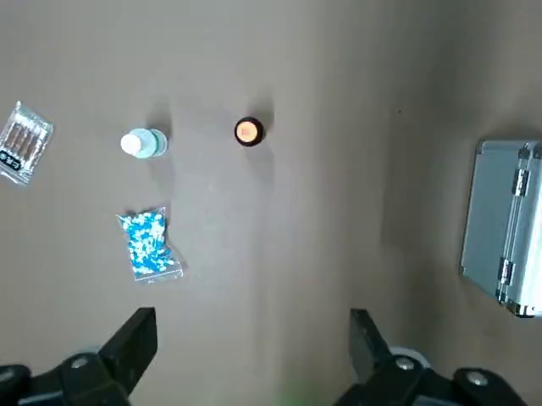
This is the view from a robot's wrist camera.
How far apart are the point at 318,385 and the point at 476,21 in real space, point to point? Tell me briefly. Between the point at 318,385 and the point at 476,21, the distance is 71.1 cm.
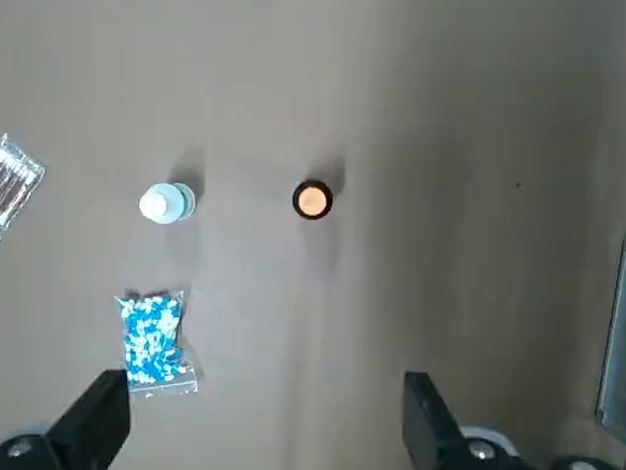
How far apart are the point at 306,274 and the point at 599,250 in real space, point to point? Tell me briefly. Between the point at 306,274 and the point at 599,250, the distance is 36.3 cm.
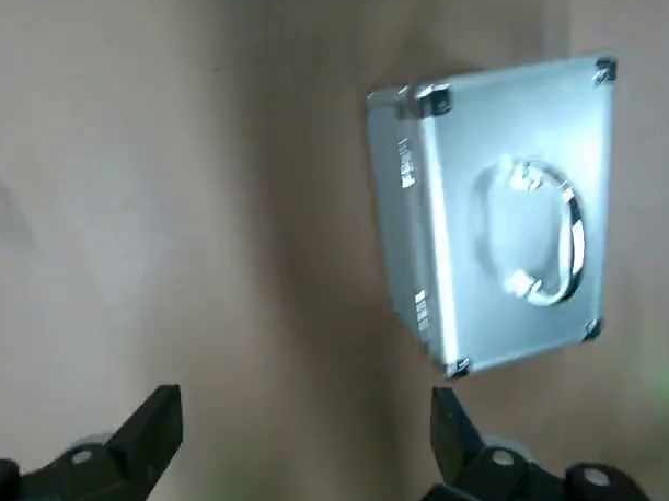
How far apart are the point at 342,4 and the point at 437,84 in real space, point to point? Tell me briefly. Between the point at 342,4 and the point at 437,84, the distance is 17.1 cm.
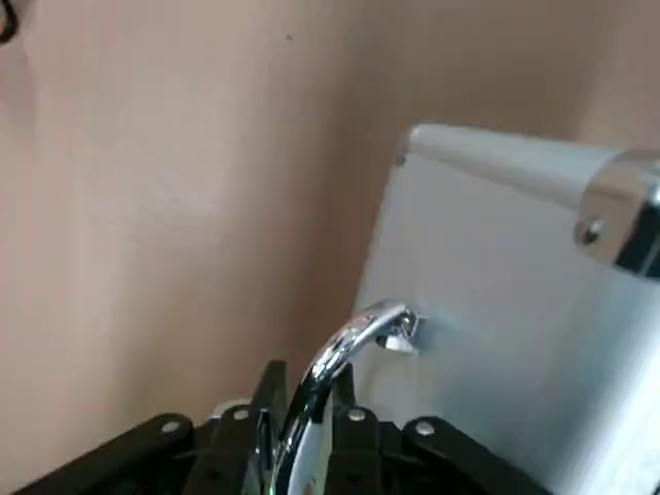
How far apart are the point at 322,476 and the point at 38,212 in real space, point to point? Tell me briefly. Between the point at 322,476 and the point at 38,212, the distance is 38.5 cm.
